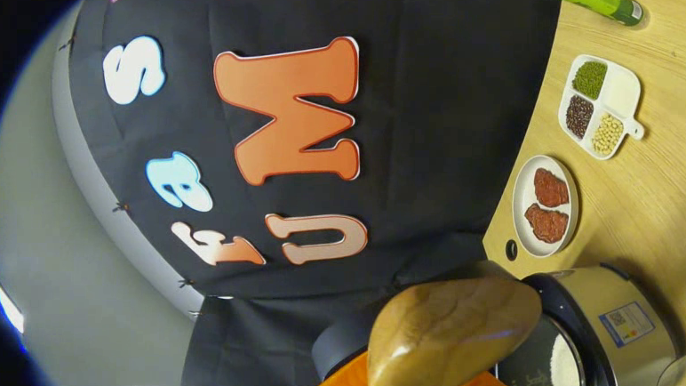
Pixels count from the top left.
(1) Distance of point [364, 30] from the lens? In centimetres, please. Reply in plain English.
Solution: In camera coordinates, point [364, 30] has a depth of 43 cm.
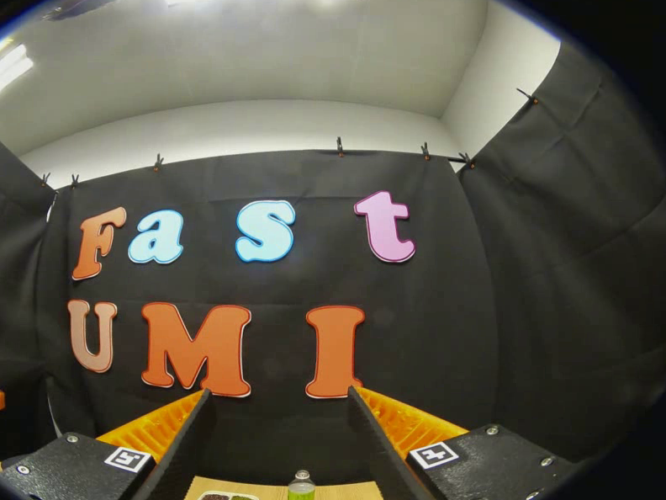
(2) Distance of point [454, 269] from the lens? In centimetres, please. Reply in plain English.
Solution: In camera coordinates, point [454, 269] has a depth of 81 cm.
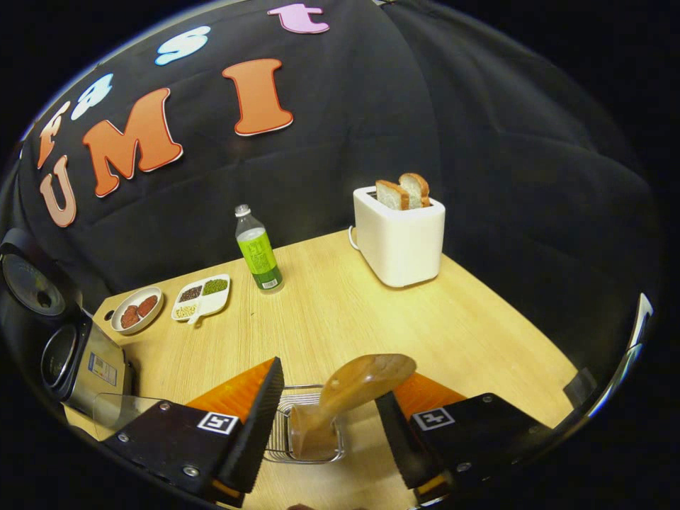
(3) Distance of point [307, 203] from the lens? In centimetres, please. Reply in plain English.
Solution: In camera coordinates, point [307, 203] has a depth of 62 cm.
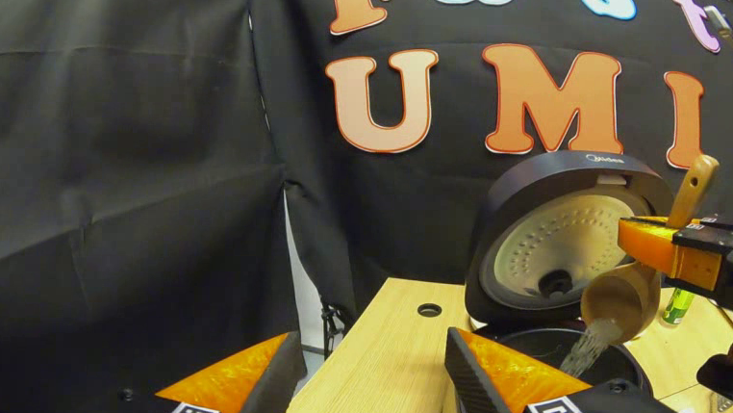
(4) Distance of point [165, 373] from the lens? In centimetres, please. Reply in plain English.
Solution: In camera coordinates, point [165, 373] has a depth of 53 cm.
